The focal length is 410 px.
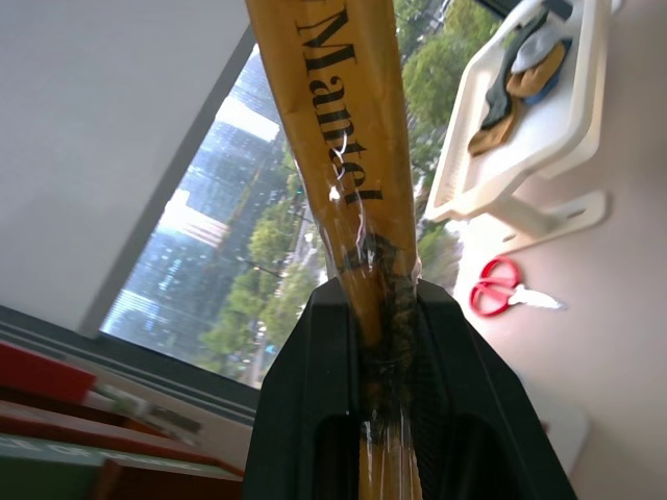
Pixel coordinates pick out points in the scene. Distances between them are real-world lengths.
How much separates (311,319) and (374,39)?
0.049 meters

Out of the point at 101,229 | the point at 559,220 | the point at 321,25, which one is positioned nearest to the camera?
the point at 321,25

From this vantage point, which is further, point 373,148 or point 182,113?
point 182,113

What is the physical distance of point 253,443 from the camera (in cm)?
5.9

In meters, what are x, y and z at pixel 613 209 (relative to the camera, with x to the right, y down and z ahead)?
(0.294, -0.044, 0.427)

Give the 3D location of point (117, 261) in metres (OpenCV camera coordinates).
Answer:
(-0.360, 0.017, 0.680)

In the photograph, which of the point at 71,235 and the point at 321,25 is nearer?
the point at 321,25

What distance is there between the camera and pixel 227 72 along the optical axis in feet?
2.492

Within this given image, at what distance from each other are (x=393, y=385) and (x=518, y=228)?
48.5 centimetres

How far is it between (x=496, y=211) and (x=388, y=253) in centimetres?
46.0

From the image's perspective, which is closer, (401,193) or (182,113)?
(401,193)

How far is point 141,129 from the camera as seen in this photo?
2.307ft

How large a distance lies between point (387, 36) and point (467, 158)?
0.575 m

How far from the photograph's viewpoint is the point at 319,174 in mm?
74

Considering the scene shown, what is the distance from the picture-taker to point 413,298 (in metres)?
0.078

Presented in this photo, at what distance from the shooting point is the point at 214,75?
750 mm

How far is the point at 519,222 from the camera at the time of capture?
0.499 meters

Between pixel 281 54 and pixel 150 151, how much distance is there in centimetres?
72.1

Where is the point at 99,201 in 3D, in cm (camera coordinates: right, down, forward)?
(-38.6, -8.3, 67.2)

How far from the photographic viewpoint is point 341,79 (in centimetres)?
6.8

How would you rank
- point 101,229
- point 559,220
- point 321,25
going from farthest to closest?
point 101,229
point 559,220
point 321,25

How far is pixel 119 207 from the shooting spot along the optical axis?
682mm

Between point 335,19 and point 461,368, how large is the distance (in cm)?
6.0
